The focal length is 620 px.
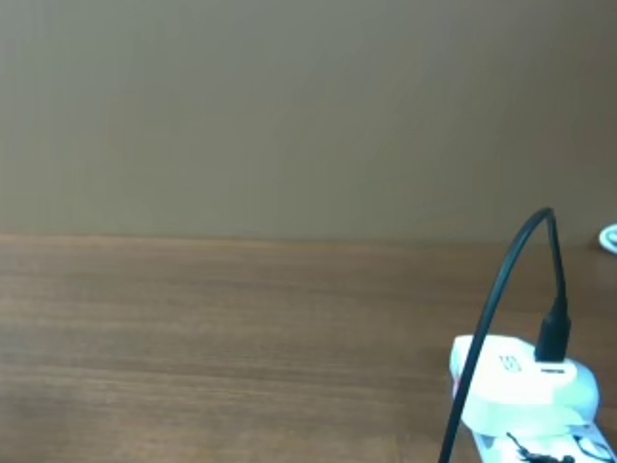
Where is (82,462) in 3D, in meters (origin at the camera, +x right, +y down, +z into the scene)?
(-0.130, 0.133, 0.336)

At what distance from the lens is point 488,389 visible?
356 millimetres

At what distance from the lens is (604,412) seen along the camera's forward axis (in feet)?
1.356

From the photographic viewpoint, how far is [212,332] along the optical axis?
18.60 inches

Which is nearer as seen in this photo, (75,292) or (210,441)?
(210,441)

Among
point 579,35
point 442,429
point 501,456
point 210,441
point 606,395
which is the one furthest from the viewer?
point 579,35

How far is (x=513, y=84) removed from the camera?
0.596 metres

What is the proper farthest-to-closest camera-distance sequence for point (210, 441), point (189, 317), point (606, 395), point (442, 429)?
point (189, 317) → point (606, 395) → point (442, 429) → point (210, 441)

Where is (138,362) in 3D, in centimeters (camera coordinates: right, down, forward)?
(-12.3, 9.4, 42.8)

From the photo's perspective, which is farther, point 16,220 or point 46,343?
point 16,220

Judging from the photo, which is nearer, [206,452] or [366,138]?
[206,452]

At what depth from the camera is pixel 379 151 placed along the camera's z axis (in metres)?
0.616

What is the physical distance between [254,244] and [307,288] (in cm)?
10.5

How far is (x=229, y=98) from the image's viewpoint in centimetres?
58.7

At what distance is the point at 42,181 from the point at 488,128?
443mm

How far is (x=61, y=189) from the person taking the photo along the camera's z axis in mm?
616

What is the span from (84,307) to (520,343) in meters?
0.331

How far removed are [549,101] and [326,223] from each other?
9.16 inches

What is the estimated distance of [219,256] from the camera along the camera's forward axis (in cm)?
59.9

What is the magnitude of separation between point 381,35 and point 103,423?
1.330ft

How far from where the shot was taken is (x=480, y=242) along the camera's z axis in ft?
2.156

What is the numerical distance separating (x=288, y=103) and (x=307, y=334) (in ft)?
0.755

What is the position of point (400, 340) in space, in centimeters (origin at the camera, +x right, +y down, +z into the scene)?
(6.8, 8.2, 47.7)
